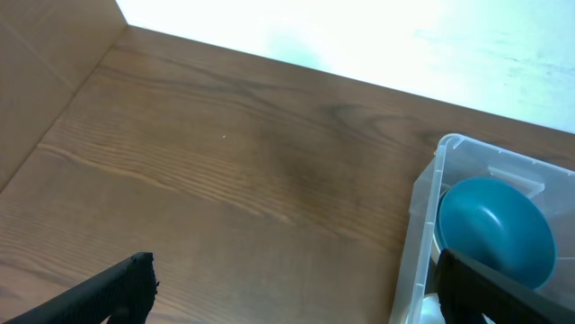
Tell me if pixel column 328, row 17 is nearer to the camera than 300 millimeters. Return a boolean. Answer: False
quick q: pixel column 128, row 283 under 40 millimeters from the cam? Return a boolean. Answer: False
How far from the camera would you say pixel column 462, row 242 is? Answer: ~475 millimeters
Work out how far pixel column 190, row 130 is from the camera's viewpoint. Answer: ~579 millimeters
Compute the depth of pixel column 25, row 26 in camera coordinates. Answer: ~478 millimeters
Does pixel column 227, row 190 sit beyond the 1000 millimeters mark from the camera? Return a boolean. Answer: False
